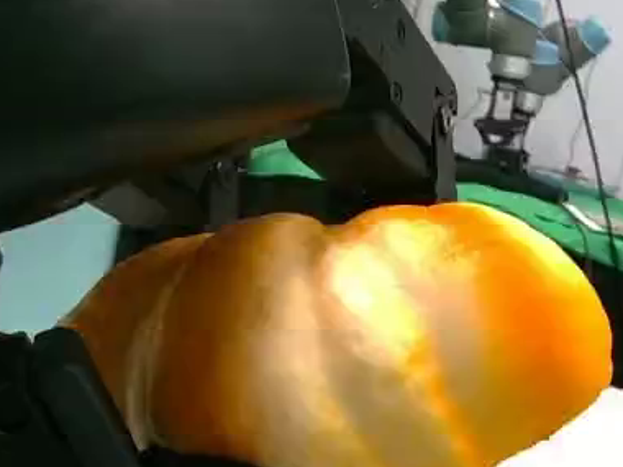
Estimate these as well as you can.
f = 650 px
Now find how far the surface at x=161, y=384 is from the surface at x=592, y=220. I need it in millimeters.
891

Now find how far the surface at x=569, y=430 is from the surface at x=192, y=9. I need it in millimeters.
413

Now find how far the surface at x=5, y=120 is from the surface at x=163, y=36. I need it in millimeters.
17

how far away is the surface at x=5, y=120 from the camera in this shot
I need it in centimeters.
6.1

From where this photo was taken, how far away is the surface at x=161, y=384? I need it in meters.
0.096

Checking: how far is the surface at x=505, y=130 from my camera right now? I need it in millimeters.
1312

